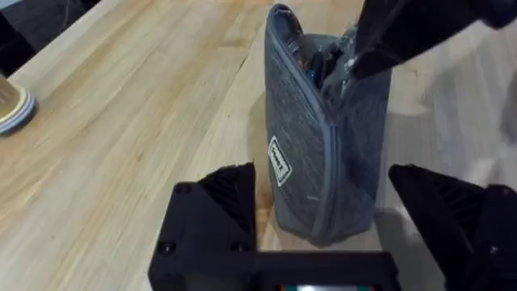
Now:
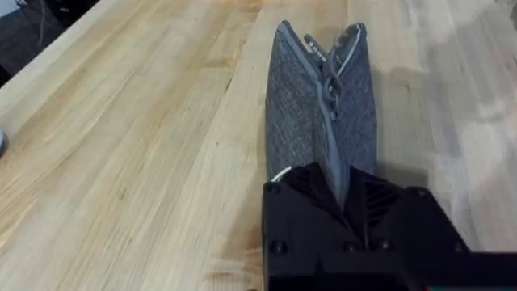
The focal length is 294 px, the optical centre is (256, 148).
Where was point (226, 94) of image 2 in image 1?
[240, 72]
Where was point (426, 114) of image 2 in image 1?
[431, 99]
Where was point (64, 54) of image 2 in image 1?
[90, 29]
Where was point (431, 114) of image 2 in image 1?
[436, 99]
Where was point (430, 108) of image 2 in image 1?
[436, 93]
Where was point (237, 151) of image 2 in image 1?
[247, 124]
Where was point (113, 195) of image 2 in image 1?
[132, 156]
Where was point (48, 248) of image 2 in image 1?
[73, 198]
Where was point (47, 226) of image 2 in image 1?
[72, 180]
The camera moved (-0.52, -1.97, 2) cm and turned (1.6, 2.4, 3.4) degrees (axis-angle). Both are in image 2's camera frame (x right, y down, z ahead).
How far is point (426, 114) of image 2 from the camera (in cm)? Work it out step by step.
Same point in image 1: (431, 99)
Lens distortion: small
Without the rotation = (431, 99) rotated by (-1.6, -2.4, -3.4) degrees = (411, 99)
Shift in x = 411 - 426 = -15 px
Pixels from centre = 411 - 256 = 155 px
Depth = (focal length * move right - pixels from centre * move ahead) / shift = (294 * (-0.52) - 155 * 2) / (-15) = (-152.88 - 310) / (-15) = -462.88 / (-15) = 30.9 cm
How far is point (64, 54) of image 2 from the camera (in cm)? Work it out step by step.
Same point in image 1: (90, 29)
Lens distortion: small
Without the rotation = (90, 29) rotated by (-1.6, -2.4, -3.4) degrees = (69, 46)
Shift in y = 46 - 54 = -8 px, too small to triangulate
Depth ~ 44.7 cm
